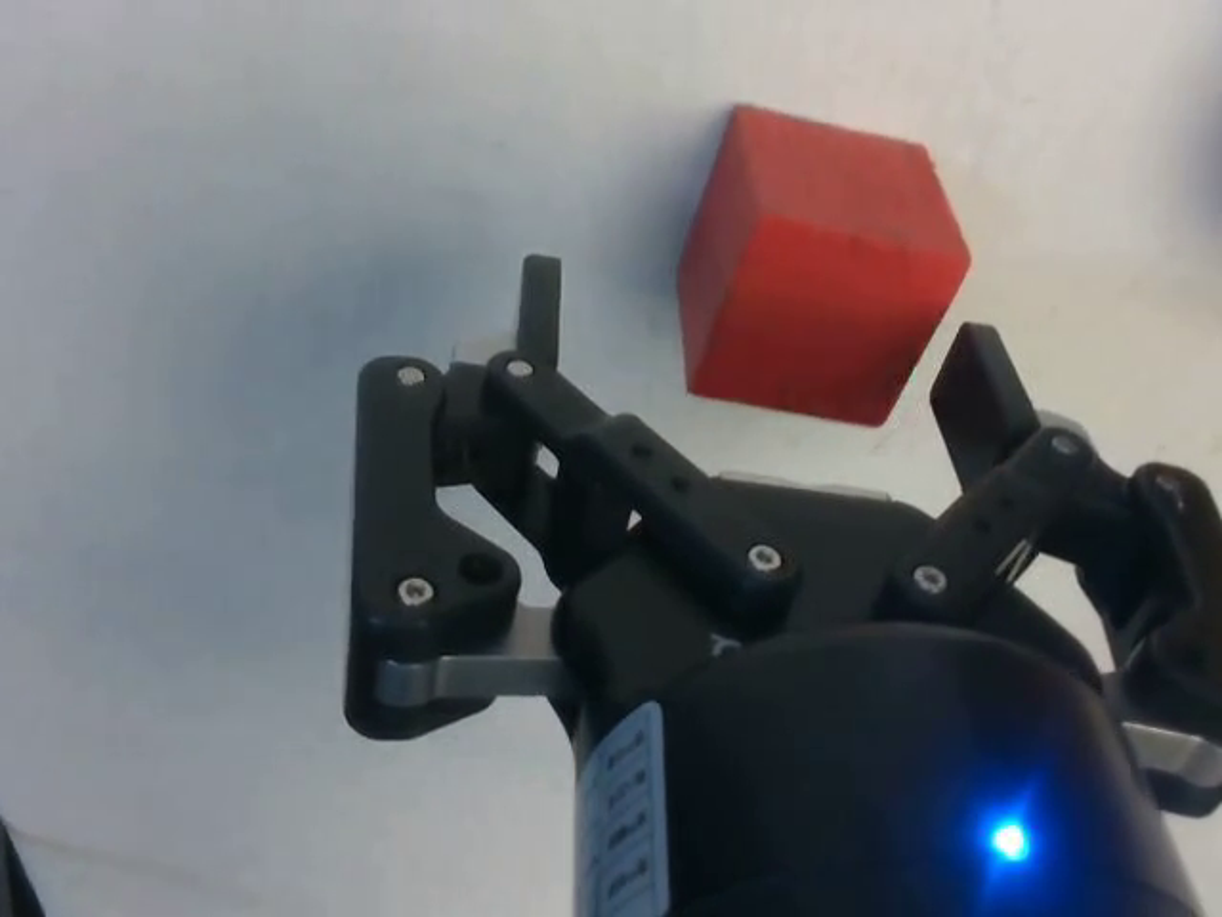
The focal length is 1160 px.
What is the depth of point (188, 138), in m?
0.278
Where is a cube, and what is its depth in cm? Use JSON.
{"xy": [820, 262], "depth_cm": 24.3}
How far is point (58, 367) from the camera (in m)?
0.323
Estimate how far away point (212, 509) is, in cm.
35.9
